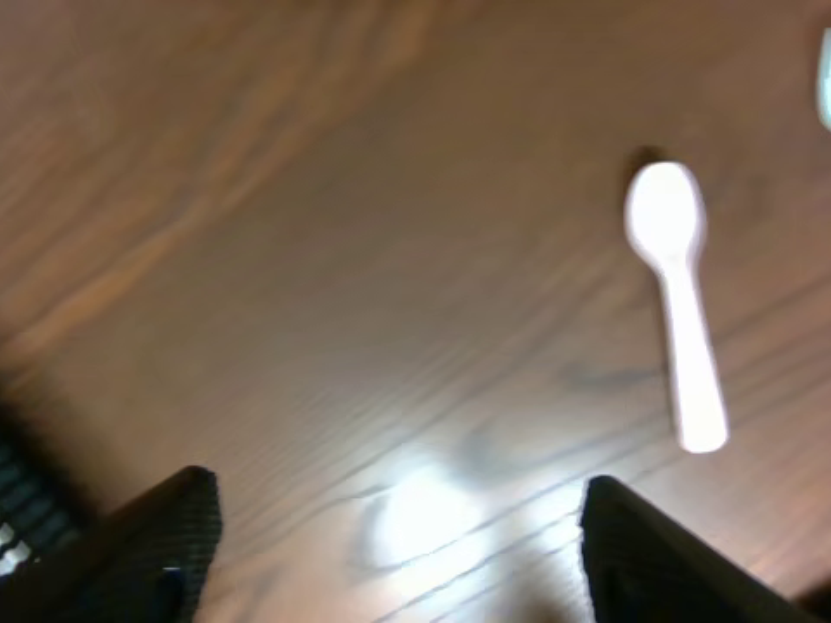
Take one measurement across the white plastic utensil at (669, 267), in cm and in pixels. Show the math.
Physical span ≈ 16.1 cm
Edges: (658, 163), (690, 450)
Span in pixels = sqrt((690 - 658)^2 + (450 - 163)^2) = 289 px
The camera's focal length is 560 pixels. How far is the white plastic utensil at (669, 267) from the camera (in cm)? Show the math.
Depth = focal length * physical span / span in pixels = 560 * 16.1 / 289 = 31.2 cm
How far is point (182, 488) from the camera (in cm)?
8.8
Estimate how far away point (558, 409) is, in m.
0.32
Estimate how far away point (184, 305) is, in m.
0.32
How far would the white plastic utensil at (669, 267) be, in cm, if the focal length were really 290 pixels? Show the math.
Depth = focal length * physical span / span in pixels = 290 * 16.1 / 289 = 16.2 cm
